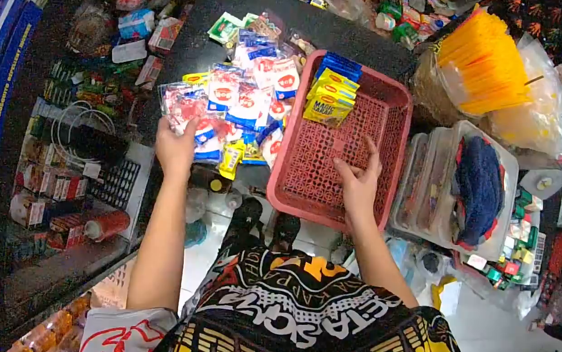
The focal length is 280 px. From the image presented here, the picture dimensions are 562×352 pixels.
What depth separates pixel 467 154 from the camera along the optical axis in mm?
333

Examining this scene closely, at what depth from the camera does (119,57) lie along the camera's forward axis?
522 millimetres

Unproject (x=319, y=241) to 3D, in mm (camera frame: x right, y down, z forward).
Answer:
(173, 287, 1206)

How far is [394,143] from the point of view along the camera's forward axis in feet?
1.620

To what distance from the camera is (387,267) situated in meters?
0.357

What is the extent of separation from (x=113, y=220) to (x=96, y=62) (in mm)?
405

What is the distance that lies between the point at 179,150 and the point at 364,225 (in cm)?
28.6

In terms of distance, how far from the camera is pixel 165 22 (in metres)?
0.516

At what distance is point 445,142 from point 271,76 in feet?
1.002

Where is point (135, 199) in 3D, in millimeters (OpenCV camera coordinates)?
(-356, 60, 622)

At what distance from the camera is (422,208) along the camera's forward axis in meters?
0.404

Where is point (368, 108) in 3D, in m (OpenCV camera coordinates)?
(0.179, -0.133, 0.533)

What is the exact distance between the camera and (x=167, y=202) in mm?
352

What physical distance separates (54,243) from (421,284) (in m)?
1.289

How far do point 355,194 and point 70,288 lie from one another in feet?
1.723

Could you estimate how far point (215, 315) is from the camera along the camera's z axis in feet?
0.651

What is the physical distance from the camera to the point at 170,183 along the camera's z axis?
14.28 inches
